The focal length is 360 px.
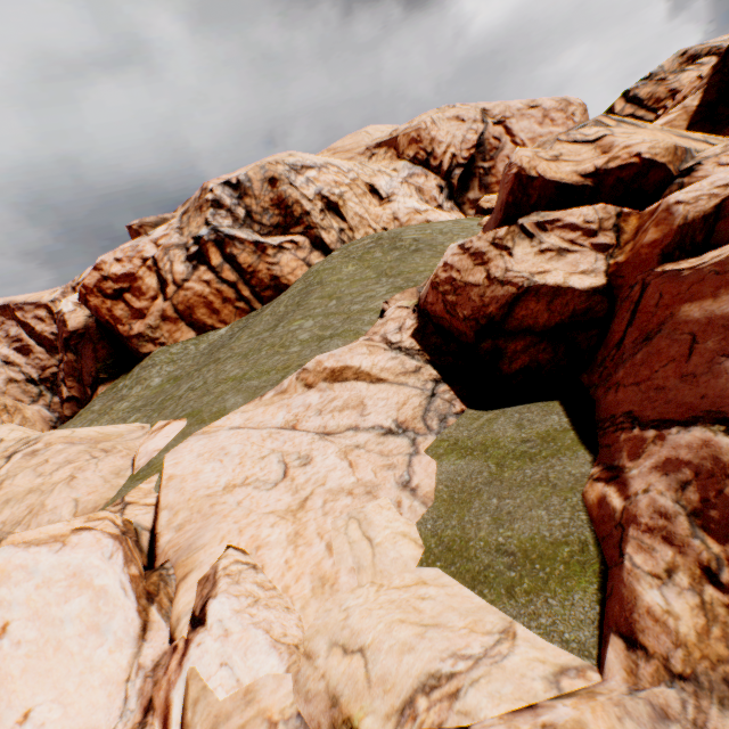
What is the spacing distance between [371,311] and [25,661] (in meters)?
17.2

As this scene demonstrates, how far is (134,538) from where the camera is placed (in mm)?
7766

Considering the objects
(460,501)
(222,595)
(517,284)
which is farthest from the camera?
(517,284)

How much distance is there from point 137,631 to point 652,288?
1091cm

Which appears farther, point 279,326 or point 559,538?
point 279,326

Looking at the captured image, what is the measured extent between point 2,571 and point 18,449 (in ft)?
47.4

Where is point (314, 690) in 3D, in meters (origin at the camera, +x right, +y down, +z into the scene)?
(-0.66, 4.33, 4.84)

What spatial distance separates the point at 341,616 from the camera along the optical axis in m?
5.75

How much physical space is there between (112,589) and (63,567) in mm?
791

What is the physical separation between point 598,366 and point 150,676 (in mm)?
10296

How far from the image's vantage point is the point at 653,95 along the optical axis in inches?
1743

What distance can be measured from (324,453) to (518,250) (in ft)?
26.9

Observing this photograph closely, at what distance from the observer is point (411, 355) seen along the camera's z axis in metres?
12.5

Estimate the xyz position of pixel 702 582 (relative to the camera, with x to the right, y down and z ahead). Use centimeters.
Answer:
(365, 236, 394)

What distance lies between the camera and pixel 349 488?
882 centimetres

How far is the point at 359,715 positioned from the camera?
433 centimetres

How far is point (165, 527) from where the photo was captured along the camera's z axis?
26.8ft

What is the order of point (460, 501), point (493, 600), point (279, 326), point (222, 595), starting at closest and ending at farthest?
1. point (493, 600)
2. point (222, 595)
3. point (460, 501)
4. point (279, 326)

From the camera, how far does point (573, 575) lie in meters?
5.20

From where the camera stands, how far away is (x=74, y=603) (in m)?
5.50

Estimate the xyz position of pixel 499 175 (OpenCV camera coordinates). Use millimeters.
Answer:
(19036, -26587, 51406)

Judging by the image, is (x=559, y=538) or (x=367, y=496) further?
(x=367, y=496)

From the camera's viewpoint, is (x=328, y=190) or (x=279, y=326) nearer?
(x=279, y=326)
